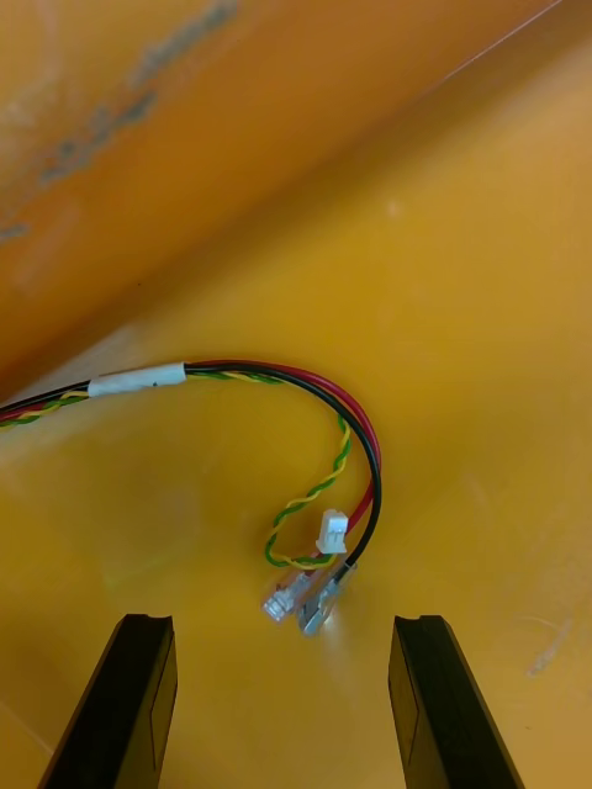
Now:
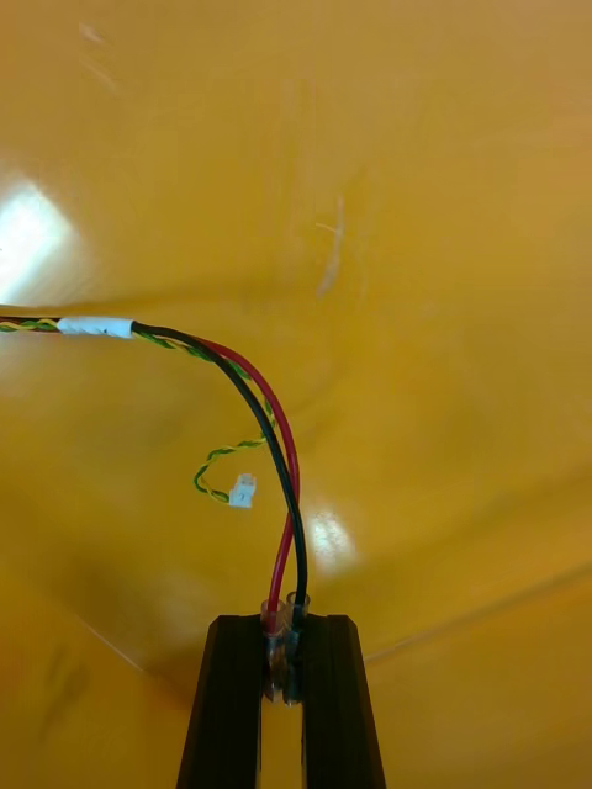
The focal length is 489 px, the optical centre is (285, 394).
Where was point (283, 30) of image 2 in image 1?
[536, 483]
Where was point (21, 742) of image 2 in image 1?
out of view
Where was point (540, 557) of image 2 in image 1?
out of view
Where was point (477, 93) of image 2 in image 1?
out of view
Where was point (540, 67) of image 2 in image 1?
out of view
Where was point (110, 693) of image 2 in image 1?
out of view
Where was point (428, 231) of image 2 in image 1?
out of view
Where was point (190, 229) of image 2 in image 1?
[403, 608]
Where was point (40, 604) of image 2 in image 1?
out of view
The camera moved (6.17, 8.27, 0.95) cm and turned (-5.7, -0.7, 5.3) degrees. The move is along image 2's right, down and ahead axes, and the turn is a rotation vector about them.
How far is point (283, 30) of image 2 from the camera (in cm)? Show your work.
Match in image 1: (536, 483)
Lens distortion: too large to triangulate
Depth ≈ 10.4 cm
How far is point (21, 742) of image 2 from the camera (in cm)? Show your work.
Match in image 1: out of view, so can't triangulate
Depth ≈ 15.8 cm
